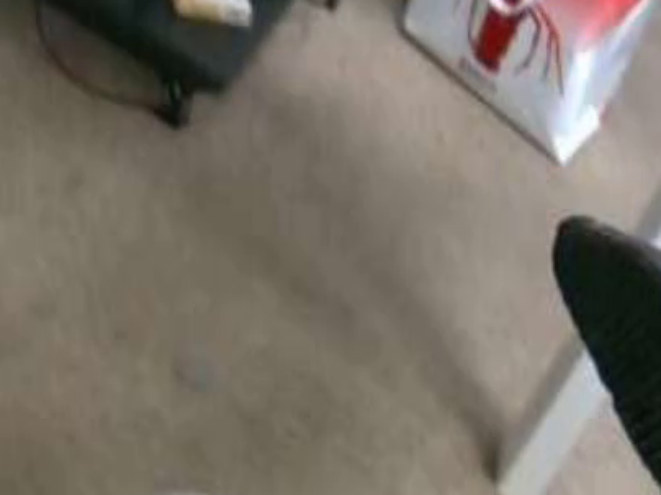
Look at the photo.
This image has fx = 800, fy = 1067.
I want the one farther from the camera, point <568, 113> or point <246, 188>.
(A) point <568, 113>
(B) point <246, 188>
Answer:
A
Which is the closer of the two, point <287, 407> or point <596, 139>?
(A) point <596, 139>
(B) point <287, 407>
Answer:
B
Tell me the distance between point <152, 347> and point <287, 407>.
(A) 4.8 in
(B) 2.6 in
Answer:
A
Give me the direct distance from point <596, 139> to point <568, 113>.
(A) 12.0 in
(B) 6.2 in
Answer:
B
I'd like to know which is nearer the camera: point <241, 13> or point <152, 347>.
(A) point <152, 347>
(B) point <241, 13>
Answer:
A
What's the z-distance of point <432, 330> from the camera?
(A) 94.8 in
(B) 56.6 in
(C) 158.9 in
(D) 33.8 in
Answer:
D
